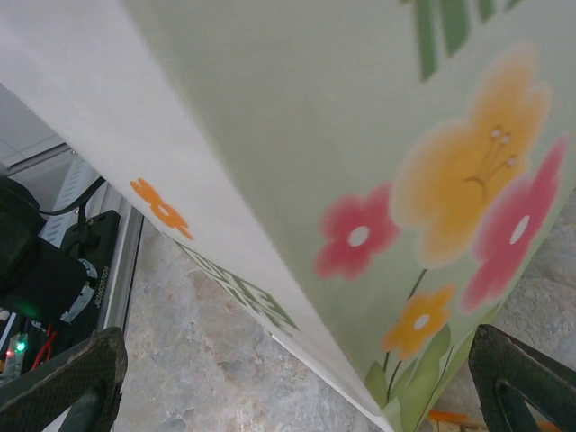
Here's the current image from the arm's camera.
The distance between the lens and point (28, 318) is 30.1 cm.
The z-distance from the camera to point (112, 232) is 37.6 cm.
Between point (161, 412) and point (528, 336), the one that comes first in depth is point (528, 336).
In camera coordinates, point (147, 367) has a depth of 27.1 cm.
From the viewpoint of this photo, point (525, 354) is 7.3 cm away.
